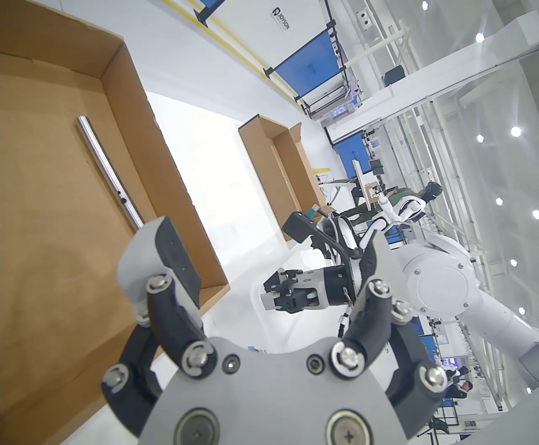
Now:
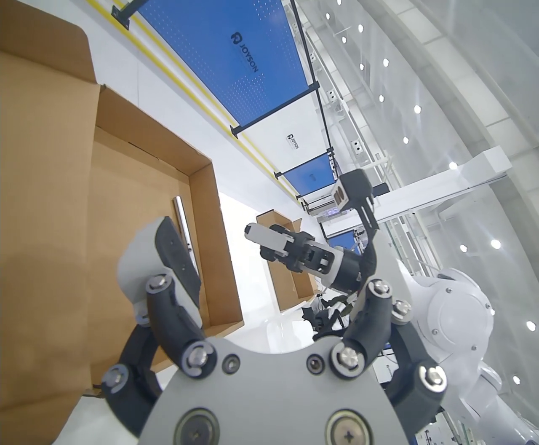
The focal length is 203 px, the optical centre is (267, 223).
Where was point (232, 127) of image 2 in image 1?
[197, 11]
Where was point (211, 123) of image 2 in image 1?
[167, 10]
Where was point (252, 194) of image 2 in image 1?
[240, 103]
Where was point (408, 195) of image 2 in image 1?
[425, 80]
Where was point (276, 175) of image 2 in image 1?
[267, 73]
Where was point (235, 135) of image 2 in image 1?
[203, 22]
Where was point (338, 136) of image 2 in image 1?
[340, 7]
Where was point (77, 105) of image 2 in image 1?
out of view
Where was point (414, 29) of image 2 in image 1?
out of view
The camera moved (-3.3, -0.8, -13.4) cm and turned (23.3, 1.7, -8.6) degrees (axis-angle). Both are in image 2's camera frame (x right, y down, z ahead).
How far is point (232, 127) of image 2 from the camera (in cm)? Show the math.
Match in image 1: (197, 11)
Lens distortion: too large to triangulate
Depth by eye ≈ 238.6 cm
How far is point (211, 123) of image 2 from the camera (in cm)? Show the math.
Match in image 1: (167, 10)
Lens distortion: too large to triangulate
Depth by eye ≈ 207.8 cm
